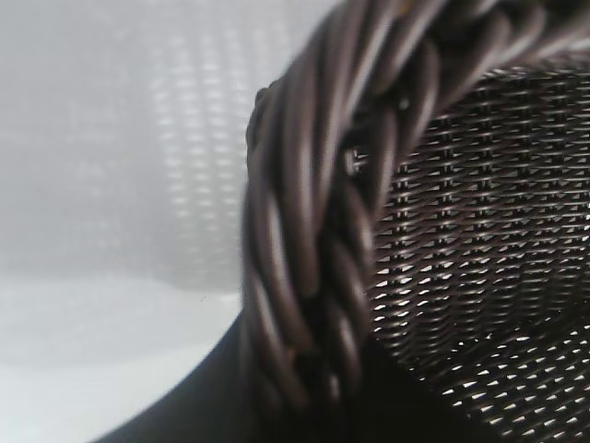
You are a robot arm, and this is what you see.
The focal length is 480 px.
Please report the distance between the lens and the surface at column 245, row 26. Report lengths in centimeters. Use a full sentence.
Looking through the camera, the surface at column 245, row 26 is about 21.3 centimeters away.
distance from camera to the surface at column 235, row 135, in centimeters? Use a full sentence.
The surface at column 235, row 135 is at a depth of 22.2 centimeters.
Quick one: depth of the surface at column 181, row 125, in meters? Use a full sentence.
The camera sees the surface at column 181, row 125 at a depth of 0.212 meters.
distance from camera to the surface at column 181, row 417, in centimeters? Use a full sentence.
The surface at column 181, row 417 has a depth from the camera of 6.6 centimeters.
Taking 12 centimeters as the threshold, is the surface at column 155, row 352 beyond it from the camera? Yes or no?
yes
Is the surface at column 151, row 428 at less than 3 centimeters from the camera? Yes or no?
no
